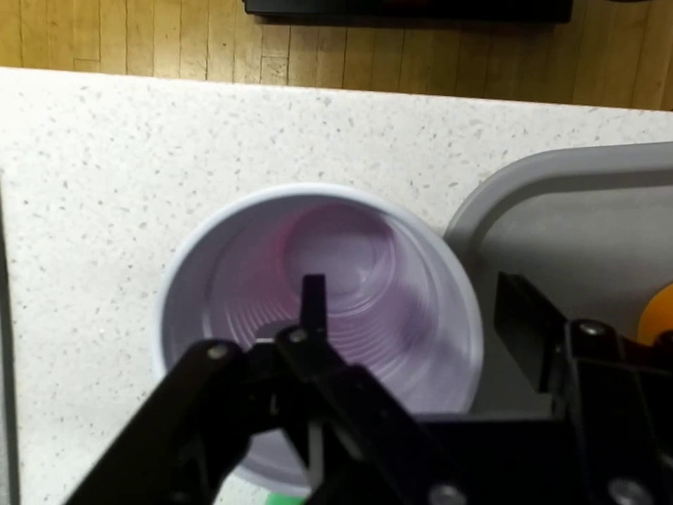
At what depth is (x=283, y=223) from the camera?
0.238m

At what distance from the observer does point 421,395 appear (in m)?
0.189

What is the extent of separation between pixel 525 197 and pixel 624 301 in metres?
0.073

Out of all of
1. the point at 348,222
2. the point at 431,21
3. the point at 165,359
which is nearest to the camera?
the point at 165,359

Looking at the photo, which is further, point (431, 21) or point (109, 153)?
point (431, 21)

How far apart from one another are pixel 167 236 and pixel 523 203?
0.177 m

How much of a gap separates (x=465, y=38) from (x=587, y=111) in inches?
34.82

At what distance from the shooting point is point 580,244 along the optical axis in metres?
0.255

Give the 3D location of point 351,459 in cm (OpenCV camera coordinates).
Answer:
(0.2, 3.5, 8.6)

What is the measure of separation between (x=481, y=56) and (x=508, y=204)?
90.7 centimetres

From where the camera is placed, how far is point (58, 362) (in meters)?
0.273

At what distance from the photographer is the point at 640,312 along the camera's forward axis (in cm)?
26.0

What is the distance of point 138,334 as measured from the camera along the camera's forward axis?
0.268 metres

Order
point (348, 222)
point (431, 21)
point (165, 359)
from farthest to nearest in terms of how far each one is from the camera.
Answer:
point (431, 21) → point (348, 222) → point (165, 359)

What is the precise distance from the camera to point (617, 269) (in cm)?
25.8

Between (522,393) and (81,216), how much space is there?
0.798 ft

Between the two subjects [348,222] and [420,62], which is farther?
[420,62]

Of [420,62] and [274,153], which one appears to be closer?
[274,153]

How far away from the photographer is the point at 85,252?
0.861 ft

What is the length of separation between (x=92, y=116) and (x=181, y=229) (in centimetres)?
7.0

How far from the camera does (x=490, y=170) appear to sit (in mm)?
253

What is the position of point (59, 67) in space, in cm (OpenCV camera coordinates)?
(-60.3, -40.2, 109.9)

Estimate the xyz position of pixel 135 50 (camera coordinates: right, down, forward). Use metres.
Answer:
(-0.428, -0.431, 1.083)
